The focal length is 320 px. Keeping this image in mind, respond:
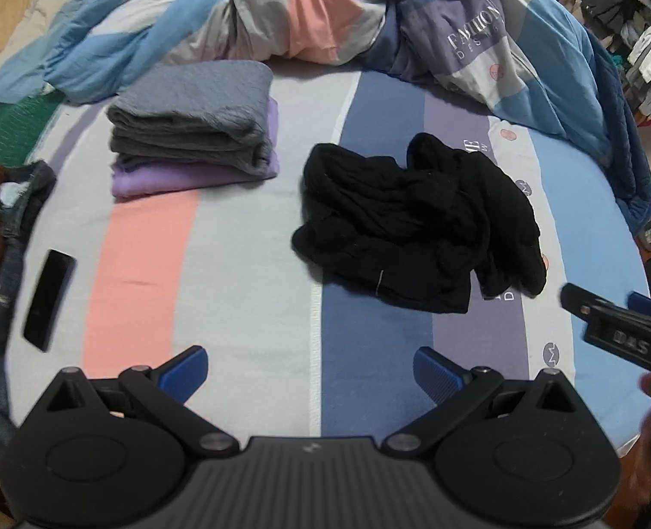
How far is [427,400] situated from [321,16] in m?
0.710

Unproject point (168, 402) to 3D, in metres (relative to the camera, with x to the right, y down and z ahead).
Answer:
(-0.041, 0.036, 0.071)

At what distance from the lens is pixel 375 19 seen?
1.765 feet

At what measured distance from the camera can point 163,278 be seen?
0.429 meters

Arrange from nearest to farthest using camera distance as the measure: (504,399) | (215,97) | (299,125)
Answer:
(504,399) < (215,97) < (299,125)

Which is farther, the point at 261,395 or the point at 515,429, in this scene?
the point at 261,395

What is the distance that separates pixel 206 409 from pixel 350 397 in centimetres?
19.0

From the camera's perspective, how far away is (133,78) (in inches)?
21.83

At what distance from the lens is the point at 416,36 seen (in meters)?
0.550

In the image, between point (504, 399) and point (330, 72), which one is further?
point (330, 72)

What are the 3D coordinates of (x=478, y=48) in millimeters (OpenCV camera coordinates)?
(349, -486, 537)

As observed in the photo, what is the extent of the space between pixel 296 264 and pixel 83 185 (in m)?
0.456

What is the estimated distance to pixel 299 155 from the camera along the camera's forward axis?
0.532 m

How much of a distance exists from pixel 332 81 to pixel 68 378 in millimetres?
724

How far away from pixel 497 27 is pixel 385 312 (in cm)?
66.7

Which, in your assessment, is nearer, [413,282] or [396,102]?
[413,282]

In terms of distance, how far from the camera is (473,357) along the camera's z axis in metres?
0.418

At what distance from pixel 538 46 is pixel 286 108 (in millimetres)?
597

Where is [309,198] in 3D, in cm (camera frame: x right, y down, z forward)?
(-2.3, -9.7, 46.1)

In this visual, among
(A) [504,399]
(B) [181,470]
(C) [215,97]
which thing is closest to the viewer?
(B) [181,470]

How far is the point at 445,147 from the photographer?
0.440 meters

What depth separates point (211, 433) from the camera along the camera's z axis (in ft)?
0.201

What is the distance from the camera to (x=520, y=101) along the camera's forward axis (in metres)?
0.582
